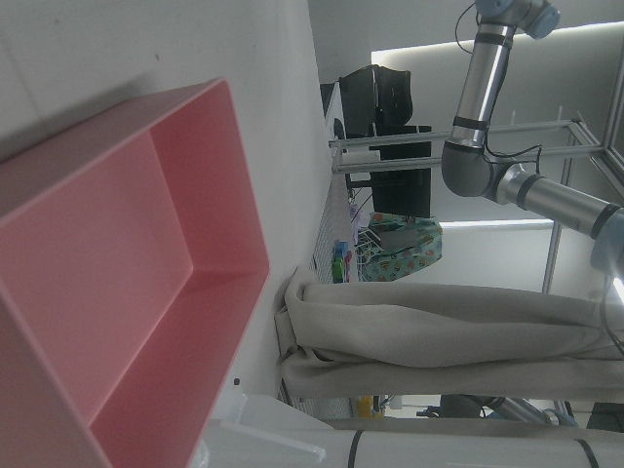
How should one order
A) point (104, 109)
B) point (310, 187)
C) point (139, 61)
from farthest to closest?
point (310, 187)
point (139, 61)
point (104, 109)

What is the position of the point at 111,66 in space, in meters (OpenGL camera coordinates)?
(-0.196, 0.160, -0.435)

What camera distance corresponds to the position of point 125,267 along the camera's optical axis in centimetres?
43.9

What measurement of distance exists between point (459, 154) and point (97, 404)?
0.93m

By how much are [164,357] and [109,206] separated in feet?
0.51

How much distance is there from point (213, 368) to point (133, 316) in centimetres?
9.8

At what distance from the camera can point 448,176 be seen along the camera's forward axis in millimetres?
1124

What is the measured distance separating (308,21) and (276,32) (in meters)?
0.39

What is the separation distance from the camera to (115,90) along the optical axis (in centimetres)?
44.1

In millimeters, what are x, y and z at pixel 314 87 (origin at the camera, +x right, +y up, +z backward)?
(0, 456, -1415)

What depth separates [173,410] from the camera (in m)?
0.39

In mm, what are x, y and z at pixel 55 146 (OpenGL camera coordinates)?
(-181, 59, -314)

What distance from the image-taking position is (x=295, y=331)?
0.89 meters

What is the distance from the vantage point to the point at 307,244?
121.8 centimetres

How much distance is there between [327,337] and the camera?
0.86 metres

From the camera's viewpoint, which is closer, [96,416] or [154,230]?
[96,416]

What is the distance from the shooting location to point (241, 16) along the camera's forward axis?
796mm

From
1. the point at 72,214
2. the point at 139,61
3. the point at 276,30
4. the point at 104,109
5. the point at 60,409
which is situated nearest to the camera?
the point at 60,409

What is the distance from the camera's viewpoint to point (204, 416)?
37.7 centimetres

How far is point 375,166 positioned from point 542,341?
92.4 cm

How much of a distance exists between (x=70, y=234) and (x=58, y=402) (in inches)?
7.08

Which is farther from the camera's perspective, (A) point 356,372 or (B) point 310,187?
(B) point 310,187

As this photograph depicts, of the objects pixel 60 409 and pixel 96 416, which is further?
pixel 96 416
